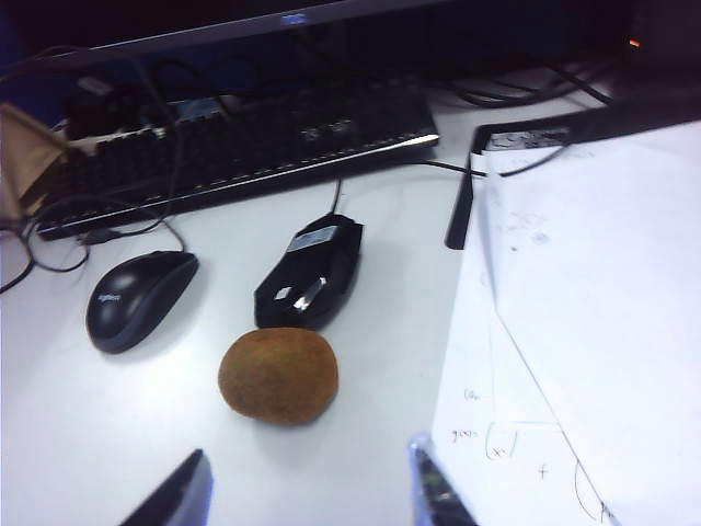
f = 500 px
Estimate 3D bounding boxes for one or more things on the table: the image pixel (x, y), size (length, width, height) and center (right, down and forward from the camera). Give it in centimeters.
- brown kiwi fruit: [274, 375], [6.5, 4.4, 5.1], [-4.1, 7.3, 30.4] cm

